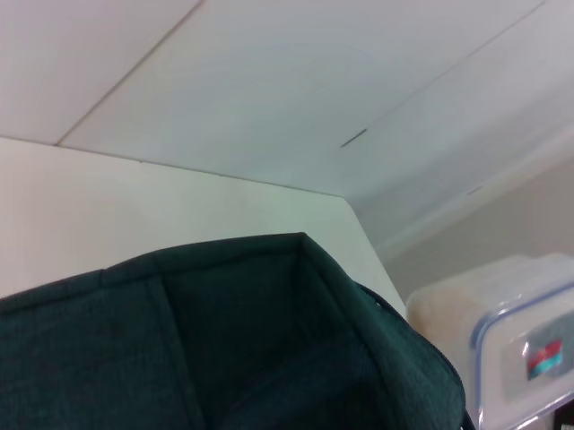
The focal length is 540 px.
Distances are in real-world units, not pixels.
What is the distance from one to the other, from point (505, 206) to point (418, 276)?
295 mm

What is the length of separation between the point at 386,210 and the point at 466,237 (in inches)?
17.05

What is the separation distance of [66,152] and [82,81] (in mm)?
91

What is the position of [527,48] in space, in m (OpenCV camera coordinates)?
(0.296, -0.204, 0.666)

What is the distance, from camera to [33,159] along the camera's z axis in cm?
44.7

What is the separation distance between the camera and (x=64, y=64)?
388 millimetres

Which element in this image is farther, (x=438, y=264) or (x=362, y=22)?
(x=438, y=264)

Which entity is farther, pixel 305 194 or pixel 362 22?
pixel 305 194

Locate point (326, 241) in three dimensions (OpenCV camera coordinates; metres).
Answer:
(0.067, 0.036, 0.816)

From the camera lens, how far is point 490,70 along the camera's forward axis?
683 mm

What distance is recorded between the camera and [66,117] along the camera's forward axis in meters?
0.444

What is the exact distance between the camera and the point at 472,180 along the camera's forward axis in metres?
1.165

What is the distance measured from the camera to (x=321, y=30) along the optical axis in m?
0.469

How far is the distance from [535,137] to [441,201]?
0.809ft

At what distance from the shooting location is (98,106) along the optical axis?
446 millimetres

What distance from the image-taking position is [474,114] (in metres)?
0.809

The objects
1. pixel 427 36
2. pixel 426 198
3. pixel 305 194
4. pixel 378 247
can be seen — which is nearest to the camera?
pixel 427 36

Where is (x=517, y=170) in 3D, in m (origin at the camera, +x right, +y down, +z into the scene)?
(0.525, -0.105, 1.230)

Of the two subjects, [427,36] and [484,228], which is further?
[484,228]

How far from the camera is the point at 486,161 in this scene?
1.074 m

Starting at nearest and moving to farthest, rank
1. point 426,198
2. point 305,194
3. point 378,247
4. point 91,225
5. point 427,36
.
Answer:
point 91,225
point 427,36
point 305,194
point 426,198
point 378,247

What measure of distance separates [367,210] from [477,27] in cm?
54.2

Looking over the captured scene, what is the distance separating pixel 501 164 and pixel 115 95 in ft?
2.969
